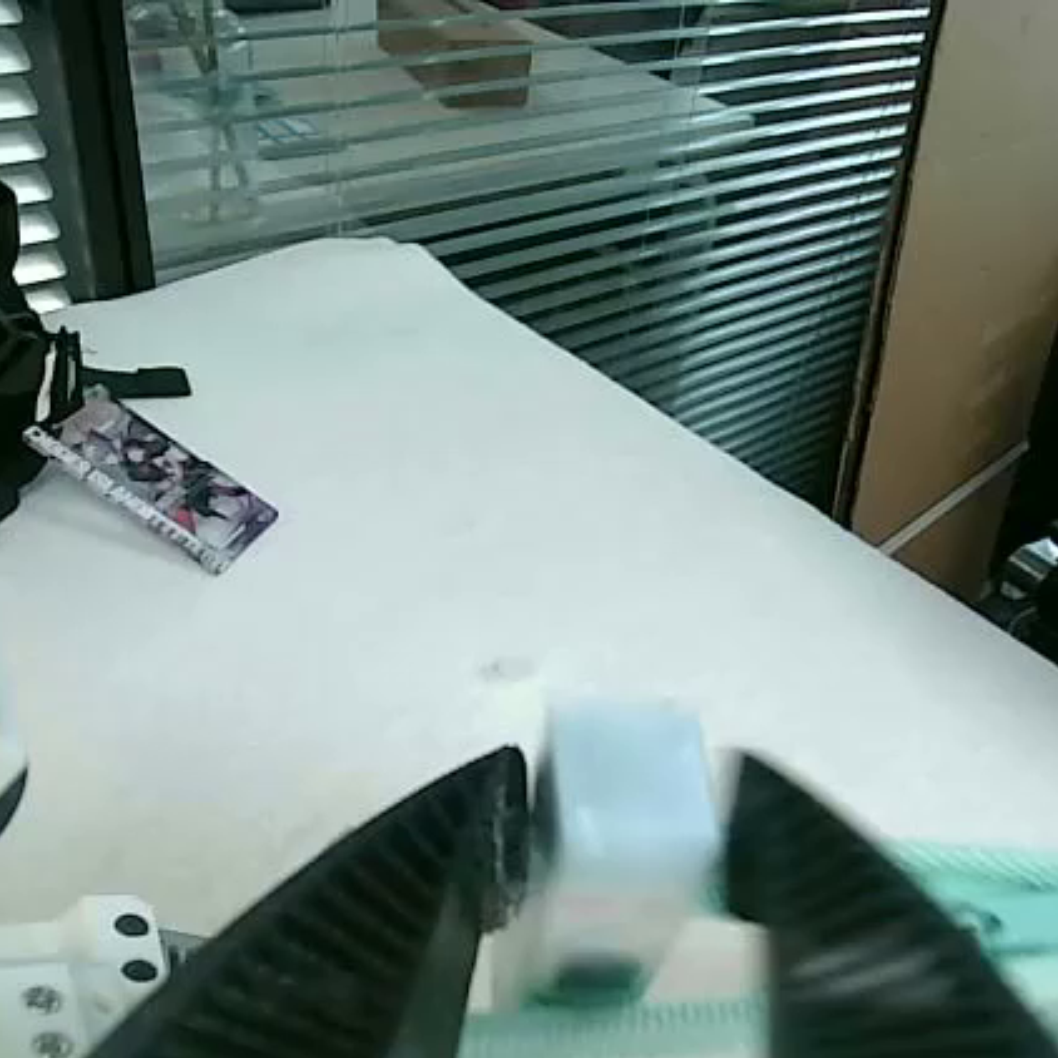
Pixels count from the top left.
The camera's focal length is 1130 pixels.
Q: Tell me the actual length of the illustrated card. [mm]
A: 94 mm
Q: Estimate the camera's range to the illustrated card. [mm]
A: 492 mm
